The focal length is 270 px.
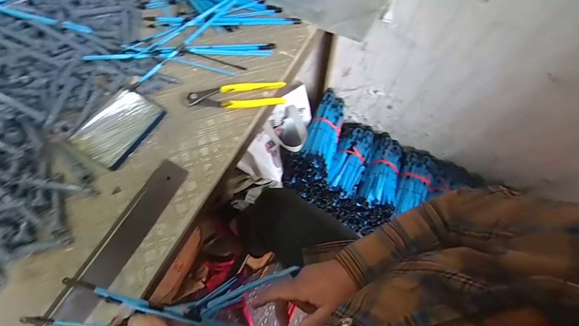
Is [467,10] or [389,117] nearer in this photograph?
[467,10]

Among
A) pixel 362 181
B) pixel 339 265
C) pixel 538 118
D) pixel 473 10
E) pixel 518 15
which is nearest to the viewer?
pixel 339 265

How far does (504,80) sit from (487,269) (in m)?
0.59

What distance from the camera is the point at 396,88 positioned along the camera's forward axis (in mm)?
805

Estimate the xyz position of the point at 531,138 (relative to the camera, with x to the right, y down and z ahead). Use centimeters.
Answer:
(64.5, -6.4, 72.0)

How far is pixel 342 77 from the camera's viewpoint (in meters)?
0.90

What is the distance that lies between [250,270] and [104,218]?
744 millimetres

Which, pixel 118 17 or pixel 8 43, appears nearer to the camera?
pixel 8 43

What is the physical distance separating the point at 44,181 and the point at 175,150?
17.7 cm

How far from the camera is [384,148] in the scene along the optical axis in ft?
3.08

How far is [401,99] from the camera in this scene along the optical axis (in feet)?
2.73

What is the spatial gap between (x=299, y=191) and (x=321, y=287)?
0.68m

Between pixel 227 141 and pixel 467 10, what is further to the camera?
pixel 467 10

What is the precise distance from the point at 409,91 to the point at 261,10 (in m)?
0.50

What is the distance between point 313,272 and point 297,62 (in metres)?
0.37

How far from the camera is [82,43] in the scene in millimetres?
480

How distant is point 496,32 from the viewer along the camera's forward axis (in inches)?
21.54

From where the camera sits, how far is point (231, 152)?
42.7 centimetres

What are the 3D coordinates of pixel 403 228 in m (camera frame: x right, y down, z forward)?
(0.157, 0.090, 0.373)

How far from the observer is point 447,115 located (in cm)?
80.8

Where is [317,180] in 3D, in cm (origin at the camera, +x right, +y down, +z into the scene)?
(9.0, 5.8, 87.4)

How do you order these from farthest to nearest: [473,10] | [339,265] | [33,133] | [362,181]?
[362,181]
[473,10]
[33,133]
[339,265]

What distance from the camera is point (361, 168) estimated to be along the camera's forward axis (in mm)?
914
